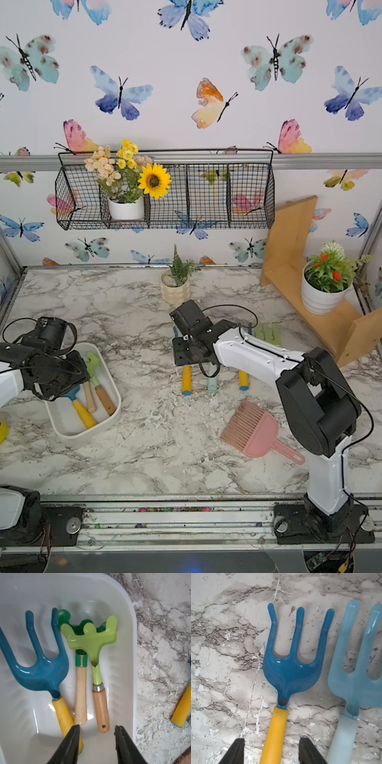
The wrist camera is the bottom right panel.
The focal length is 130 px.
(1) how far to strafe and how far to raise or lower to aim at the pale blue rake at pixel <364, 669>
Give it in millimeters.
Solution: Go 106 mm to the right and 25 mm up.
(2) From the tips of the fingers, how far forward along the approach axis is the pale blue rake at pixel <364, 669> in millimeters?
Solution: The pale blue rake at pixel <364, 669>: 71 mm.
